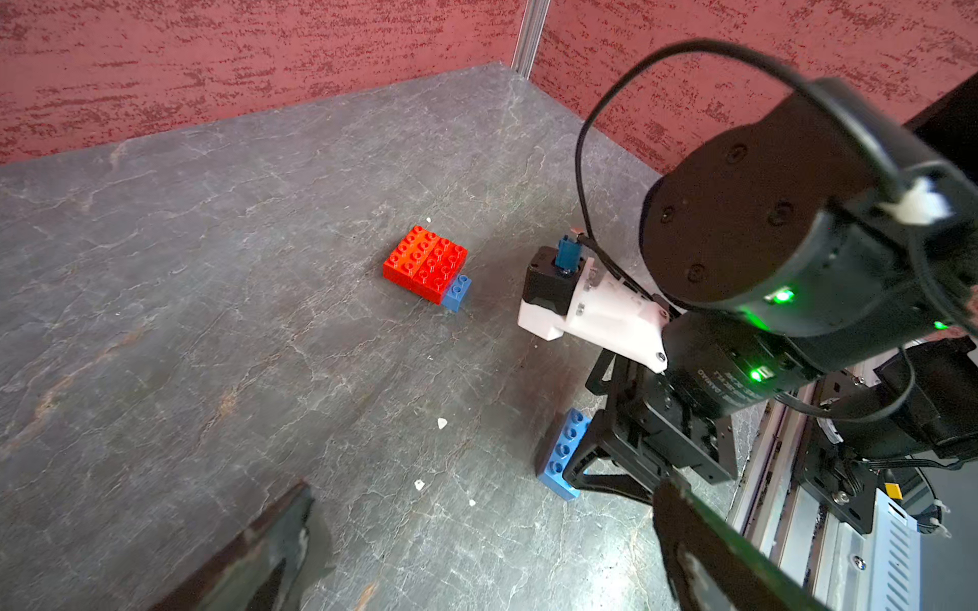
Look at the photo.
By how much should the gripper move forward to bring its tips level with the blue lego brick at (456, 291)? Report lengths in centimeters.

26 cm

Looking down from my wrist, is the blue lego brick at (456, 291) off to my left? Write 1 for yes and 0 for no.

1

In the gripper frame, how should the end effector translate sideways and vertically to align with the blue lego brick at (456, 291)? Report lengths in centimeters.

left: 3 cm; down: 6 cm

